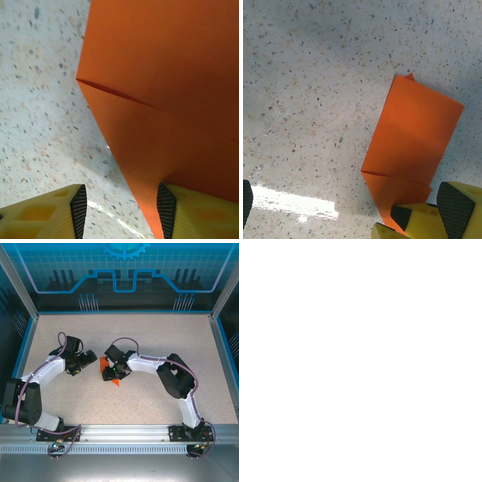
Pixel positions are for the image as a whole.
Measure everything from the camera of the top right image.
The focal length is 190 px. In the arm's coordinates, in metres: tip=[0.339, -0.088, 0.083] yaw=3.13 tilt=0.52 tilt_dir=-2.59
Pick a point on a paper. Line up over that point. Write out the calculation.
Paper: pixel (416, 129)
Where the gripper would land: (305, 144)
Offset right in the picture ~ 0.114 m
Offset up in the picture ~ 0.001 m
Picture right, in the arm's axes = (cos(yaw), sin(yaw)) = (cos(3.13), sin(3.13)) = (-1.000, 0.012)
Picture up, in the arm's axes = (-sin(yaw), cos(yaw)) = (-0.012, -1.000)
Move = offset right * picture right + offset up * picture up = 0.114 * (-1.000, 0.012) + 0.001 * (-0.012, -1.000) = (-0.114, 0.000) m
Goal = tip + move = (0.339, -0.088) + (-0.114, 0.000) = (0.225, -0.088) m
Length of the move = sqrt((-0.114)**2 + 0.000**2) = 0.114 m
Lined up before moving (within 0.02 m)? 0.114 >= 0.02, so no
